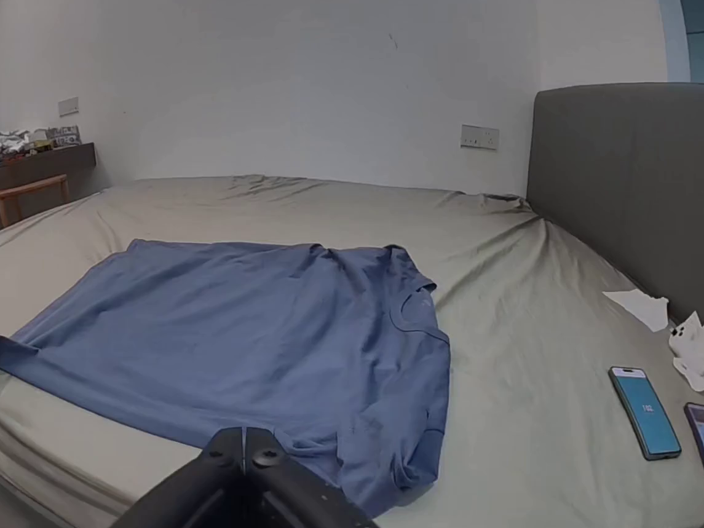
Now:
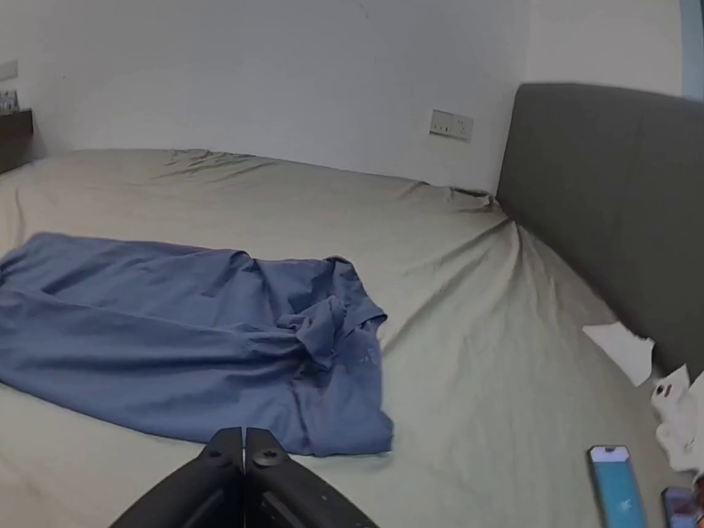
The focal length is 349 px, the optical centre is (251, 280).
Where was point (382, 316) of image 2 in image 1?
[432, 285]
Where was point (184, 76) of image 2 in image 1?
[237, 109]
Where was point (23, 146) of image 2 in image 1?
[86, 177]
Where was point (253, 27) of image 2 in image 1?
[295, 61]
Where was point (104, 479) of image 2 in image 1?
[243, 389]
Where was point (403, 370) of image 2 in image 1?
[449, 320]
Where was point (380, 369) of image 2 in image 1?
[436, 321]
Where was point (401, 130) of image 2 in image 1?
[435, 145]
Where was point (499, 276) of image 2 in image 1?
[528, 257]
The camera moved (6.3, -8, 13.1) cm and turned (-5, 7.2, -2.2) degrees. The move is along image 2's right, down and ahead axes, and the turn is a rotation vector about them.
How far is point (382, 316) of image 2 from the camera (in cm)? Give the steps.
Match in image 1: (432, 285)
Lens distortion: too large to triangulate
Depth ≈ 46.1 cm
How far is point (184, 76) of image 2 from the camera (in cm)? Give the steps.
Match in image 1: (237, 109)
Lens distortion: too large to triangulate
Depth ≈ 128.1 cm
